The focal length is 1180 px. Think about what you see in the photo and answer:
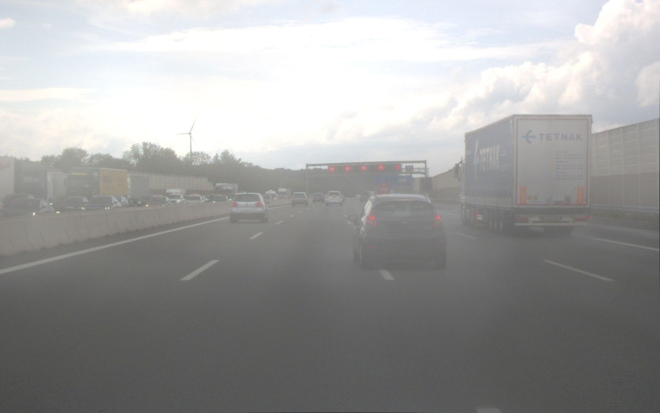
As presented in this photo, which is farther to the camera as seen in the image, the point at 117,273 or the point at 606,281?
the point at 117,273

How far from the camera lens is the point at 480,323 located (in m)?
13.6

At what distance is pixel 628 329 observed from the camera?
13.1m

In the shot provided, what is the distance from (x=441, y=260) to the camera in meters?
20.9

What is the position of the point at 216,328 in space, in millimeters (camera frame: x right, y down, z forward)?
(-1245, 1388, 13112)

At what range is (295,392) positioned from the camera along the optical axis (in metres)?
9.00

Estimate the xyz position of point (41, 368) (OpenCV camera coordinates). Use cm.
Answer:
(-245, 141, 1005)

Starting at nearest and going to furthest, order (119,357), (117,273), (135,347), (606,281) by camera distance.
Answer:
(119,357), (135,347), (606,281), (117,273)

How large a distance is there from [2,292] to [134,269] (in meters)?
5.41

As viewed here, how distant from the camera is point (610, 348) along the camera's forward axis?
11495mm

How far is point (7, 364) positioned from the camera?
34.1ft

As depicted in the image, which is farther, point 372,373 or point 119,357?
point 119,357

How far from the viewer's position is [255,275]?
2097cm

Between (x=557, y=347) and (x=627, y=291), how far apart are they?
709cm

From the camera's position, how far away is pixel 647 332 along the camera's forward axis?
1290 cm

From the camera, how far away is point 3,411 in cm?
814

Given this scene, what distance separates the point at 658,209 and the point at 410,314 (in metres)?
48.9

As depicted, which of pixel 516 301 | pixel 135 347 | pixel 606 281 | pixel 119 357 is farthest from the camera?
pixel 606 281

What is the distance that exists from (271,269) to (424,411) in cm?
1499

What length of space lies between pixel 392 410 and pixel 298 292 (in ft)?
31.5

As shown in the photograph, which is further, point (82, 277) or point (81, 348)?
point (82, 277)

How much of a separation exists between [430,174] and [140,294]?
6.21m

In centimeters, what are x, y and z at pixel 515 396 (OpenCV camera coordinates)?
(139, 143, 875)
